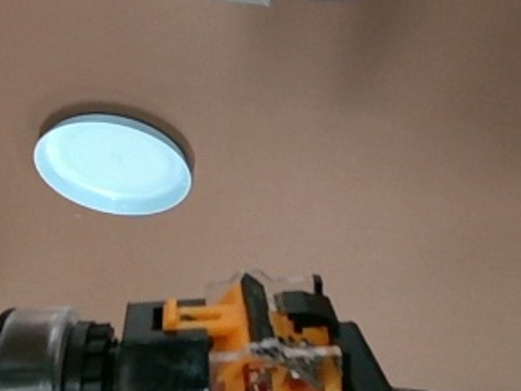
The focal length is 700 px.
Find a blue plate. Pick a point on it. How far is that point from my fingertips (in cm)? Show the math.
Where the fingertips would meet: at (170, 346), depth ≈ 16.4 cm
Blue plate: at (110, 163), depth ≈ 82.4 cm
Forward = object depth − fingertip depth = 82.4 − 16.4 = 66.0 cm
Right of the fingertips ≈ -11.4 cm
Down from the fingertips ≈ 2.3 cm
Straight-line distance = √(forward² + right² + down²) = √(66.0² + (-11.4)² + 2.3²) = 67.0 cm
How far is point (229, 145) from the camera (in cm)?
77.6
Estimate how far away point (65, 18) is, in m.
0.662
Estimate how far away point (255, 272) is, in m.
0.148
